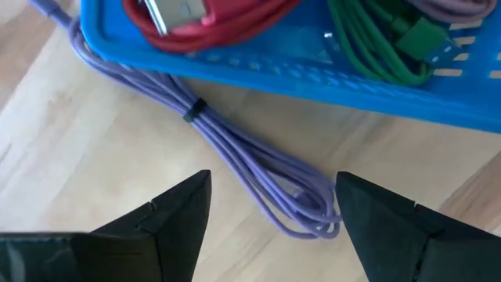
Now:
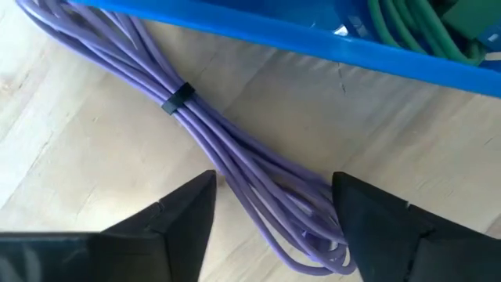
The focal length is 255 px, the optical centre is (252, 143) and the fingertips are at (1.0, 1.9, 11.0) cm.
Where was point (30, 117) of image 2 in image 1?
[78, 123]
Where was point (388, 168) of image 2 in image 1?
[358, 160]
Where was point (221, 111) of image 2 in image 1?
[227, 115]
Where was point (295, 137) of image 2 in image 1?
[285, 136]
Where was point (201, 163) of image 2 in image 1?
[210, 157]
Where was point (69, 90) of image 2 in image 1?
[107, 103]
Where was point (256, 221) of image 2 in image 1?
[258, 200]
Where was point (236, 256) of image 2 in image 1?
[242, 227]
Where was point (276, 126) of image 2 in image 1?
[270, 127]
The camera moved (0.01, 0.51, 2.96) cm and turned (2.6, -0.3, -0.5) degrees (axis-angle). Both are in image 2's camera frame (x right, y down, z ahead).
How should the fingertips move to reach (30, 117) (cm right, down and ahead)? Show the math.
Match in image 1: (78, 123)
Lens distortion: small
Without the rotation = (78, 123) rotated by (-2.6, 0.3, 0.5) degrees = (81, 133)
Shift in x = 81 - 30 = 51 px
Pixels from centre = 81 - 252 = -171 px
Depth = (focal length * move right - pixels from centre * move ahead) / shift = (255 * 0.01 - (-171) * 2.96) / 51 = (2.55 - (-506.16)) / 51 = 508.71 / 51 = 10.0 cm
Right of the camera = (x - centre x) * depth / focal length = (30 - 252) * 10.0 / 255 = -8.7 cm
Down from the camera = (y - centre y) * depth / focal length = (117 - 143) * 10.0 / 255 = -1.0 cm
Offset = (right, down, depth) - fingertips = (-8.7, -1.0, 10.0) - (1.0, 1.9, 11.0) = (-9.7, -2.9, -1.0) cm
Would the fingertips close on that exact spot? no
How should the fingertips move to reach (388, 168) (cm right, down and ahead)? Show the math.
Match in image 1: (358, 160)
Lens distortion: small
Without the rotation = (358, 160) rotated by (-2.6, 0.3, 0.5) degrees = (360, 173)
Shift in x = 360 - 388 = -28 px
Pixels from centre = 360 - 252 = 108 px
Depth = (focal length * move right - pixels from centre * move ahead) / shift = (255 * 0.01 - 108 * 2.96) / (-28) = (2.55 - 319.68) / (-28) = -317.13 / (-28) = 11.3 cm
Right of the camera = (x - centre x) * depth / focal length = (388 - 252) * 11.3 / 255 = 6.0 cm
Down from the camera = (y - centre y) * depth / focal length = (168 - 143) * 11.3 / 255 = 1.1 cm
Offset = (right, down, depth) - fingertips = (6.0, 1.1, 11.3) - (1.0, 1.9, 11.0) = (5.0, -0.8, 0.3) cm
Would the fingertips close on that exact spot? no
